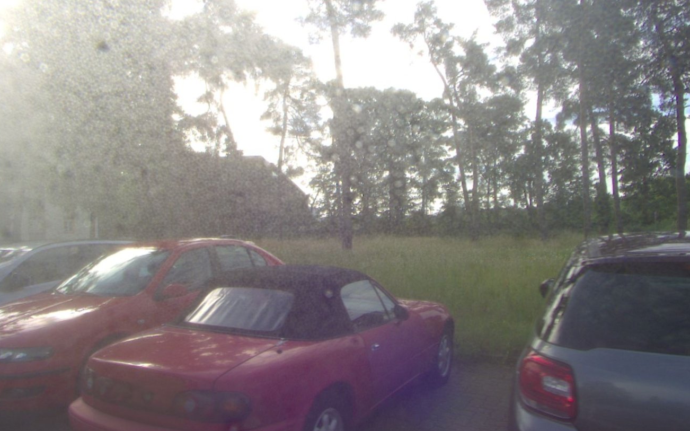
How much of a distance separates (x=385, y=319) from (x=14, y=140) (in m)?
11.3

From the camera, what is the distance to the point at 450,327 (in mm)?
5316

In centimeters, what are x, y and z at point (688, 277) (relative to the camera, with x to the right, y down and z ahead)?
(144, 25, 229)

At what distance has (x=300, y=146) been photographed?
58194 mm

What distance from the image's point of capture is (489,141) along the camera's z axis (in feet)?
183

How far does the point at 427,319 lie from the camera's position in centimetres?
448

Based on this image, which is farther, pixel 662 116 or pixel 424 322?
pixel 662 116

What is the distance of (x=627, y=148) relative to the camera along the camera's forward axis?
47.9 m

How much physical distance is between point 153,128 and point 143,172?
1.18 m

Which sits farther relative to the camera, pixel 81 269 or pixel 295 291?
pixel 81 269

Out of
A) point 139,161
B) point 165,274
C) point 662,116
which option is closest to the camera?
point 165,274

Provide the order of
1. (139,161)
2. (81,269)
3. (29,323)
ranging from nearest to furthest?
(29,323), (81,269), (139,161)

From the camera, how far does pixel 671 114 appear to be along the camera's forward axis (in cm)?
3784

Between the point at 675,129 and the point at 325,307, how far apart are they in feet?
138

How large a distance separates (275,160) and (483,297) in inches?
2016

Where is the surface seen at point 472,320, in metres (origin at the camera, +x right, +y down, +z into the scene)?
(1.69, 1.35, 7.05)

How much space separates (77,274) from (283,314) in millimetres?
2674

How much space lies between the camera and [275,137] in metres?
61.0

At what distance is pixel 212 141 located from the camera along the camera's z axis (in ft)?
49.4

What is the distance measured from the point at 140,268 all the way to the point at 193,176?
1046cm

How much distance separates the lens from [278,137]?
201 feet

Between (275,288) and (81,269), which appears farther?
(81,269)

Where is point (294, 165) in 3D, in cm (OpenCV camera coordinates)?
(-583, -540, 5884)
